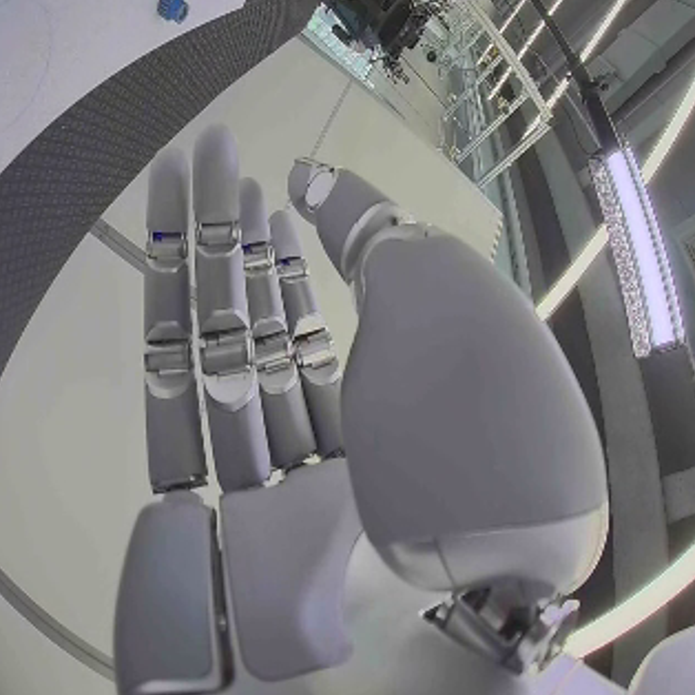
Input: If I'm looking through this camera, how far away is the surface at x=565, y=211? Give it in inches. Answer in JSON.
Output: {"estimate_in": 68.0}
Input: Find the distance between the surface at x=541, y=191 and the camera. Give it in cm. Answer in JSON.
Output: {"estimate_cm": 191.6}
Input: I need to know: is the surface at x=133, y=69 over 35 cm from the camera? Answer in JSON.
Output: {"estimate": false}
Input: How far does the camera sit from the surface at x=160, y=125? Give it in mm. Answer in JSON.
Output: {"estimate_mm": 267}
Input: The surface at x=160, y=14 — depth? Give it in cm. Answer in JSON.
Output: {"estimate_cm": 14.5}
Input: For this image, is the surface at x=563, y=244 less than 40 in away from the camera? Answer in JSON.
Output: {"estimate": false}
